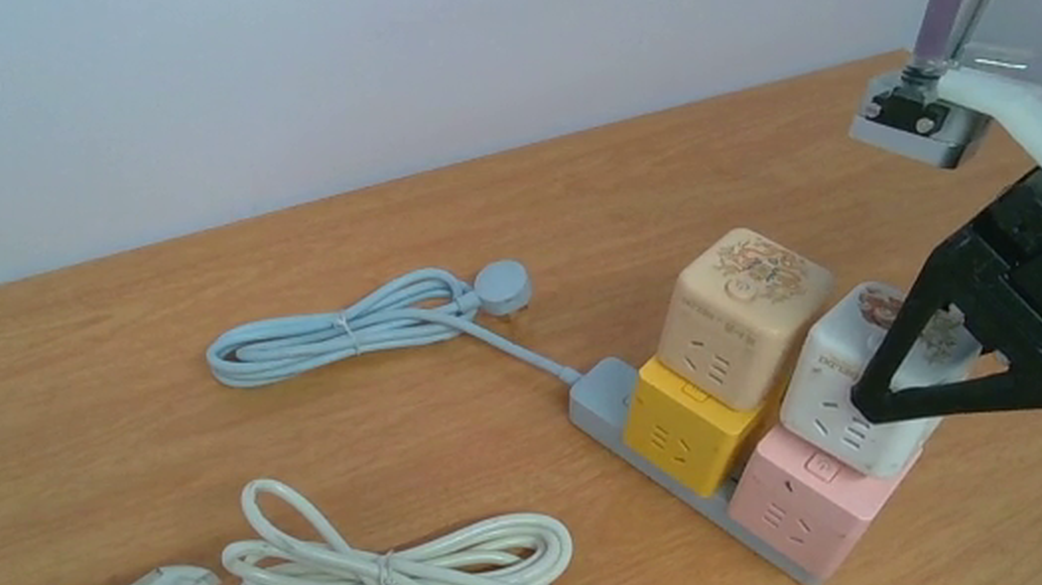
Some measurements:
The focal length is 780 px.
Would panning the wrist camera slightly left bring the white cube socket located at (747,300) nearer the image centre?
A) yes B) no
B) no
Pushing the white cube socket from its right side in the image, would it travel toward the middle or the edge of the photo?
A) the edge B) the middle
B) the middle
